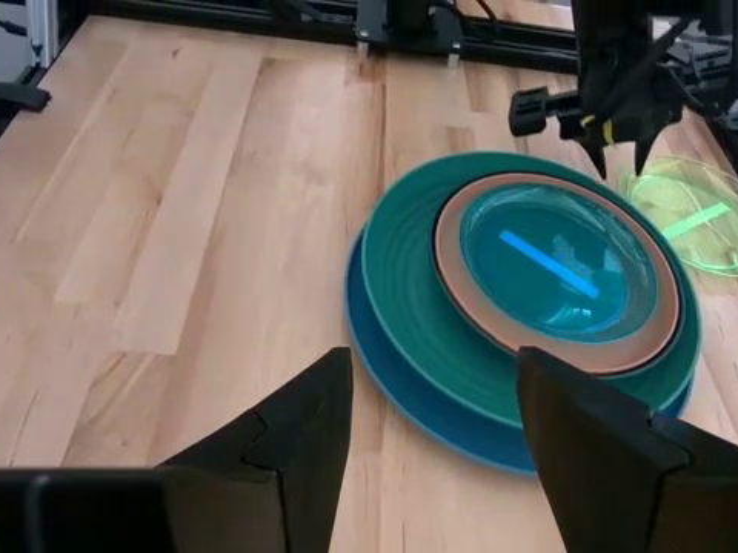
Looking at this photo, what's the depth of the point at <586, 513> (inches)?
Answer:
3.0 in
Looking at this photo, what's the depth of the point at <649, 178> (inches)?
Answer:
19.2 in
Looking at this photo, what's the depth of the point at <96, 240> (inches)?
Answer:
15.0 in
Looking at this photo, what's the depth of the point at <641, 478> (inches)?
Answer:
2.4 in
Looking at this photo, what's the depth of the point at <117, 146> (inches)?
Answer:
17.4 in
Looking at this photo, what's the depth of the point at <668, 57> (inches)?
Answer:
14.2 in
